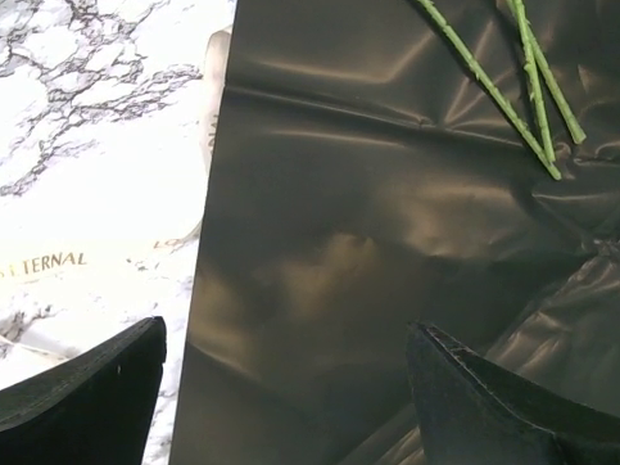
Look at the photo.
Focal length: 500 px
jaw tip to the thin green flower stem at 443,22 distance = 25 cm
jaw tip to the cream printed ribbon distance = 25 cm
